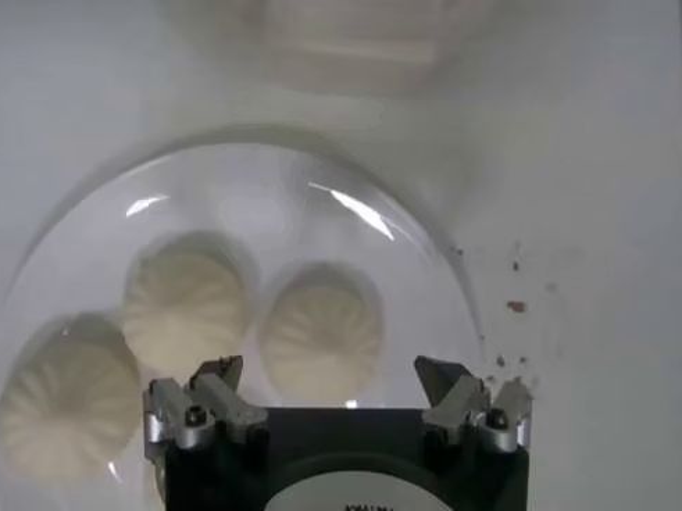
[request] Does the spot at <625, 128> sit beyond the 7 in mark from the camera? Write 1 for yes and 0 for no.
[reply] 1
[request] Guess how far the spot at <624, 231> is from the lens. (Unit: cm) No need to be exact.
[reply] It's about 37 cm away.
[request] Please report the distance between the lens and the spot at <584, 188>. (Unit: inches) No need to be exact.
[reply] Somewhere near 14 in.
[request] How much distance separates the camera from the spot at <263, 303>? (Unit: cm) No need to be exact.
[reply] Close to 31 cm.
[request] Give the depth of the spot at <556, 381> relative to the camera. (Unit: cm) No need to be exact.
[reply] About 35 cm from the camera.
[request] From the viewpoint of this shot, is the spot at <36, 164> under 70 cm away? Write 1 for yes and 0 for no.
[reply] 1
